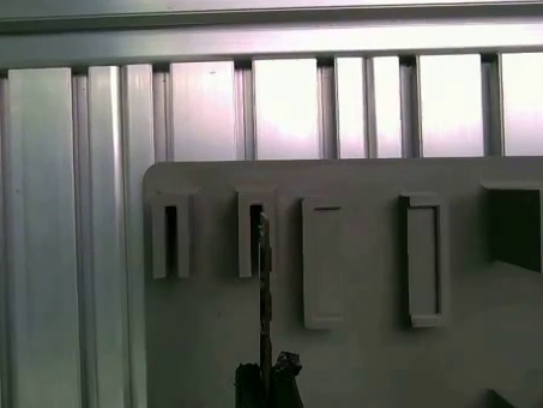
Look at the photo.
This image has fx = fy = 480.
Q1. Can you tell how far the spot at pixel column 283, row 119 is from the camera in cm? Round it. Just the number.
A1. 23

Q2. Can you tell how far the spot at pixel column 398, row 42 is from the camera in cm? Round it. Just the number.
A2. 23

Q3. Can you tell how far the spot at pixel column 26, row 121 is from the camera in cm? Round it. Just the number.
A3. 22

